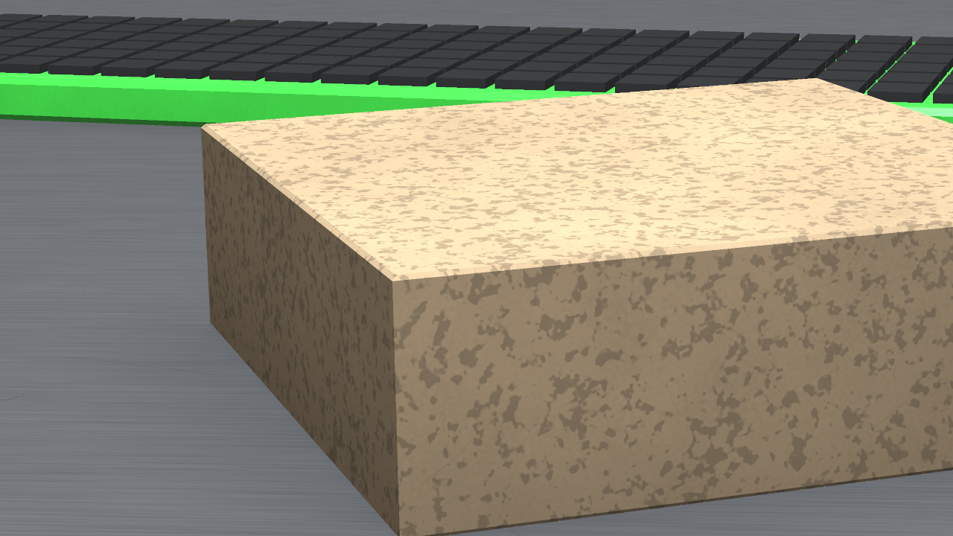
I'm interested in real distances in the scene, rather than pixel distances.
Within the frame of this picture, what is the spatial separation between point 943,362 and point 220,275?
0.549 feet

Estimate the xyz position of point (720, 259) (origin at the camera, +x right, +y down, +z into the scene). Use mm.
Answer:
(41, -1, 412)

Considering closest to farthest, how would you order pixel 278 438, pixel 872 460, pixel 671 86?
pixel 872 460 < pixel 278 438 < pixel 671 86

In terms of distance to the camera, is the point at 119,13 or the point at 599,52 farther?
the point at 119,13

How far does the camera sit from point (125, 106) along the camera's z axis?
0.786m

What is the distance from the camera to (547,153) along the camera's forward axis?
491mm

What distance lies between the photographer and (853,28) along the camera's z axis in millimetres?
962

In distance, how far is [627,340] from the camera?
409 mm

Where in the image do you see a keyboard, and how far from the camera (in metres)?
[412, 66], 0.783 metres

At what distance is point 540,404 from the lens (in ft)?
1.336

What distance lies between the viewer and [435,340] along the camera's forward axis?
1.309ft

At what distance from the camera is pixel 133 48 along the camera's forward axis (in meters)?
0.835

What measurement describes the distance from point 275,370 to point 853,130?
129mm

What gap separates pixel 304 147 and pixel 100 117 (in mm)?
301

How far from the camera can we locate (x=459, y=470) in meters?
0.405

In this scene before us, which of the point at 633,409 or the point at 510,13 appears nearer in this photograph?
the point at 633,409

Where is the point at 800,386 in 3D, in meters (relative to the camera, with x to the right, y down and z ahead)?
(0.055, 0.020, 0.421)

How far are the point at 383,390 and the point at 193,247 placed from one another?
220 millimetres
